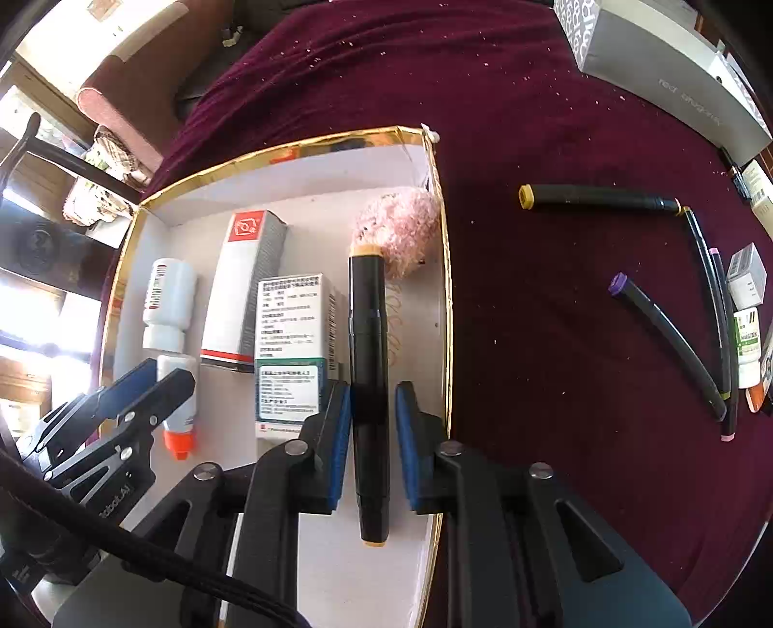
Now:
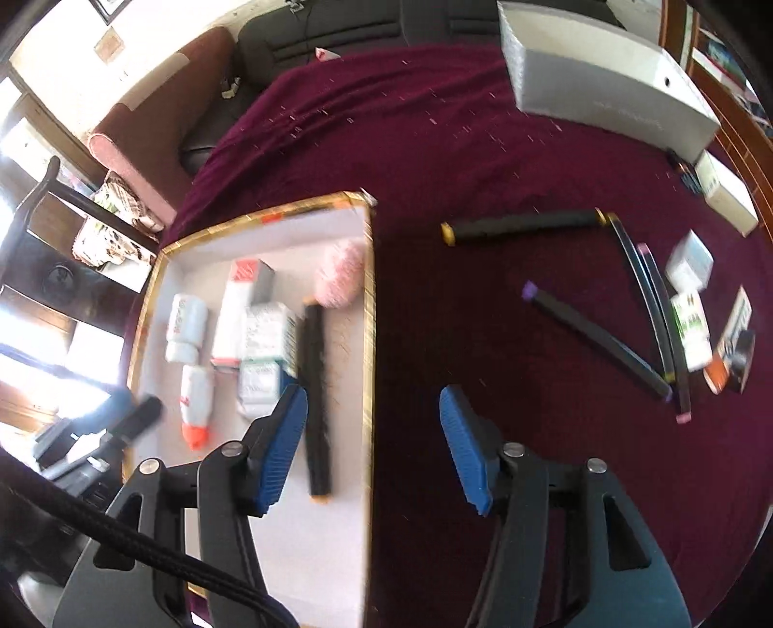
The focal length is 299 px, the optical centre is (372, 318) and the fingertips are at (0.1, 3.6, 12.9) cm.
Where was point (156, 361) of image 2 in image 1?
[131, 345]
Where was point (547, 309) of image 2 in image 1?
[632, 305]
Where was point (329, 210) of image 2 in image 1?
[366, 147]
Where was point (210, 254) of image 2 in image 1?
[202, 204]
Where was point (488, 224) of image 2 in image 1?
[567, 189]
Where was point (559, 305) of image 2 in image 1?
[644, 303]
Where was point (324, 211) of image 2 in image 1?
[360, 149]
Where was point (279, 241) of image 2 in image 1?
[294, 187]
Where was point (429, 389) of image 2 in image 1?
[502, 397]
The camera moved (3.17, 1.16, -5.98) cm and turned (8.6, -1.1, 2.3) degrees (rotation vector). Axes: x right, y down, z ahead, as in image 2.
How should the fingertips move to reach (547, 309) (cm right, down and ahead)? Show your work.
Same point in image 1: (632, 305)
Lens distortion: too large to triangulate
Depth by eye ≈ 18.0 cm
Right of the camera ≈ 12.0 cm
Down from the camera ≈ -0.6 cm
From the fingertips = (right, down, depth) - fingertips = (12.0, -0.6, 18.0) - (0.1, 3.6, 12.9) = (11.9, -4.2, 5.1) cm
Between the fingers? no
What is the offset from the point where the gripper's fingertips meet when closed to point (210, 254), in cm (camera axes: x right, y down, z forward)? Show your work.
Same point in image 1: (202, 204)
Lens distortion: too large to triangulate
Depth by eye ≈ 26.8 cm
Right of the camera ≈ -16.5 cm
Down from the camera ≈ -6.5 cm
From the fingertips = (right, down, depth) - fingertips = (-16.5, -6.5, 26.8) - (0.1, 3.6, 12.9) = (-16.6, -10.1, 13.9) cm
Between the fingers? no
